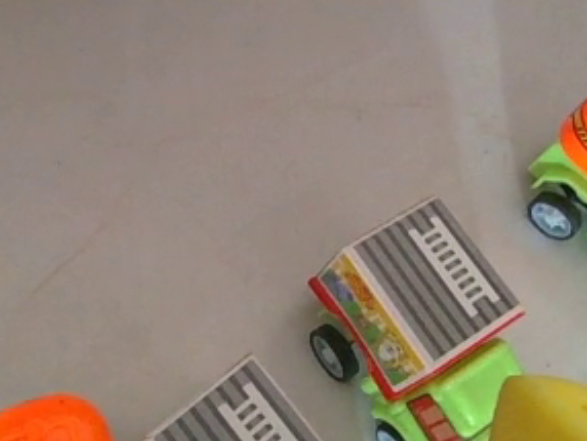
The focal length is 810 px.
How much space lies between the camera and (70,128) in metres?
0.201

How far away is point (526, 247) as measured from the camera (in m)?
0.218

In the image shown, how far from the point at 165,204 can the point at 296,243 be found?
0.034 metres

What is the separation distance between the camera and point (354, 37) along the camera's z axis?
0.233 meters

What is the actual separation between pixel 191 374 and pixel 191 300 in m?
0.017

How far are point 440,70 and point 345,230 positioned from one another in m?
0.060

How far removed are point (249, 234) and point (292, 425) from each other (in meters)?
0.062

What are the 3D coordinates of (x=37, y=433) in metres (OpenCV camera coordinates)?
(-0.044, 0.036, 0.138)

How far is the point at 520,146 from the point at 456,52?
3.3cm

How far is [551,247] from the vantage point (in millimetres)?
220

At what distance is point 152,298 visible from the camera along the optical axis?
0.189 m

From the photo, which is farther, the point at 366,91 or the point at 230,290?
the point at 366,91

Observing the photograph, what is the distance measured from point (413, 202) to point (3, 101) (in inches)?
4.30

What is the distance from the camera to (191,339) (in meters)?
0.187

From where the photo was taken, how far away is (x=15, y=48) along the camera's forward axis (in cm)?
20.6

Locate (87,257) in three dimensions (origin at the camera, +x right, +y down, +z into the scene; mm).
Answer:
(-49, 9, 189)

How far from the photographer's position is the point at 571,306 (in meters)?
0.214

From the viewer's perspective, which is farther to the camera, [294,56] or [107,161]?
[294,56]

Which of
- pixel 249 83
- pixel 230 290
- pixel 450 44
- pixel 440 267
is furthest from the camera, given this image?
pixel 450 44

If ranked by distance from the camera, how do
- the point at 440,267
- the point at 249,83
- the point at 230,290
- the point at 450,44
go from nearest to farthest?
the point at 440,267, the point at 230,290, the point at 249,83, the point at 450,44

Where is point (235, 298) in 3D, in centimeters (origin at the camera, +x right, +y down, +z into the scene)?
(-1.4, 1.8, 19.4)

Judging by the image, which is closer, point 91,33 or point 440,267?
point 440,267

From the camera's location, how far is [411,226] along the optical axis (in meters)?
0.170
